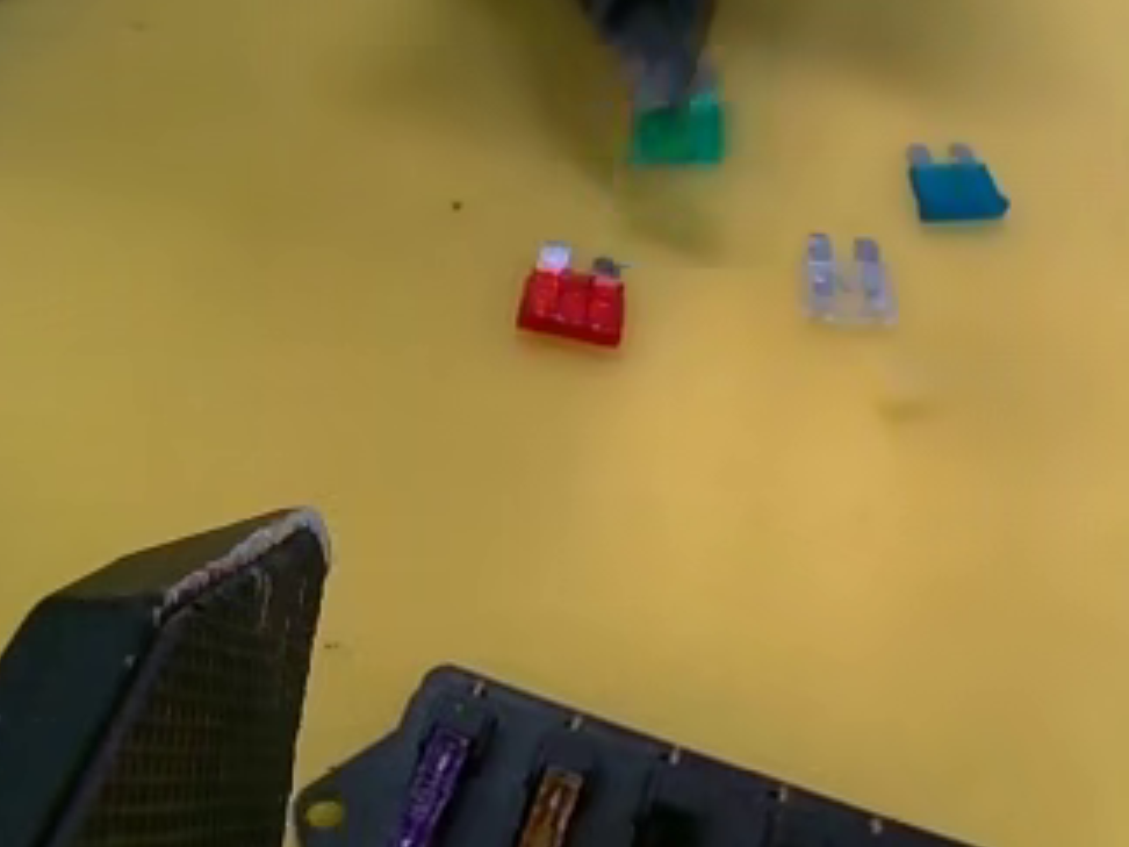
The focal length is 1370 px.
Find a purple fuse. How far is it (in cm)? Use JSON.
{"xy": [433, 786], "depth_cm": 16.9}
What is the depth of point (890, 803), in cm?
20.7
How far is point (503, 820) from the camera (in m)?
0.173
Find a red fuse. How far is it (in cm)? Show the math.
Position in the image: (566, 304)
Opposite edges: (527, 284), (622, 303)
Apparent size = √((622 − 527)² + (303 − 284)²) = 97 px
Real size ≈ 1.7 cm
Distance from the camera = focal length × real size / apparent size = 1370 × 1.7 / 97 = 24.0 cm
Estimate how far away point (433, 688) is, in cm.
18.7
